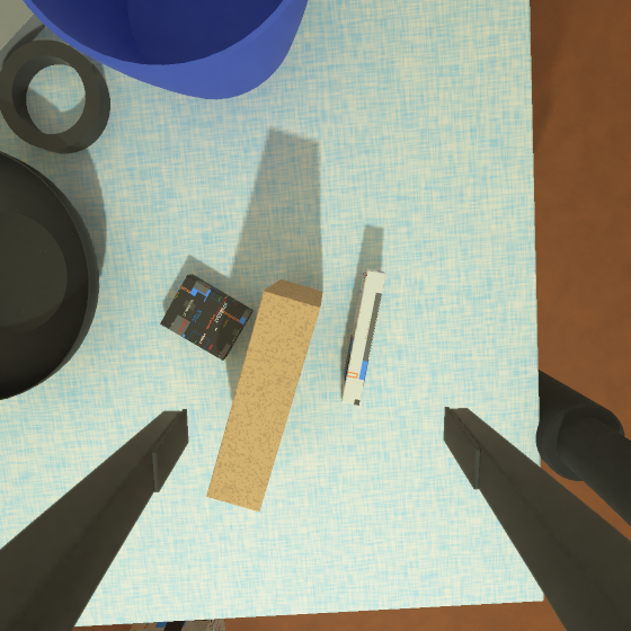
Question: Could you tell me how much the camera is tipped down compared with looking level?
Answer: ~82 deg

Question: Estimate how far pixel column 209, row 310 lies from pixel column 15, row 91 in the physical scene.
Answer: ~12in

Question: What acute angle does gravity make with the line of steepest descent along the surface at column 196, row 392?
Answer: ~90 deg

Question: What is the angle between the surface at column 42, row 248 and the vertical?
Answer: ~90 deg

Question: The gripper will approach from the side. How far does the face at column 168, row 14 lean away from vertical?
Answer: ~90 deg

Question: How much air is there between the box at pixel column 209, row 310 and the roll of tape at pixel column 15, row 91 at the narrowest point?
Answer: ~7in

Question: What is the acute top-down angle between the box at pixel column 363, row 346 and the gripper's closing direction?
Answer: ~79 deg

